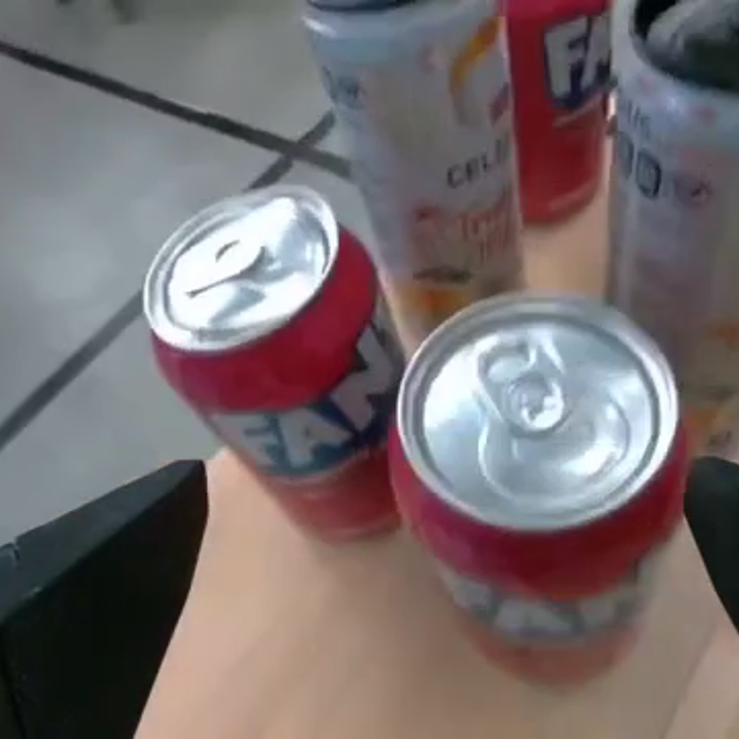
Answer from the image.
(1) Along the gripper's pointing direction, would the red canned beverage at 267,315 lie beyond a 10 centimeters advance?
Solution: No
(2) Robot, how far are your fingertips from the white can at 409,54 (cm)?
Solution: 12.1 centimeters
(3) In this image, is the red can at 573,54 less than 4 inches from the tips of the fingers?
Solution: No
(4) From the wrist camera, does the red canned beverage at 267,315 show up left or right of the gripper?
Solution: Left
